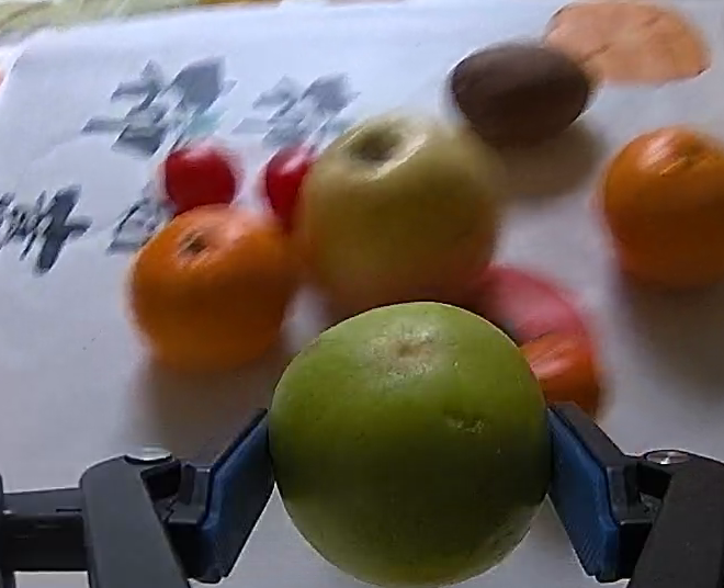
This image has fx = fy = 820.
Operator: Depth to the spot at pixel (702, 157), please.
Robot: 11 inches.
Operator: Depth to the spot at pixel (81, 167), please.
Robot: 15 inches.
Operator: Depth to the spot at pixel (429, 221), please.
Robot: 10 inches.
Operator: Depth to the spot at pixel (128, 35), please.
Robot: 17 inches.
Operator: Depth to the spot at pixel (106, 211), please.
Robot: 14 inches.
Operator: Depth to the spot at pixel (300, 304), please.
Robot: 12 inches.
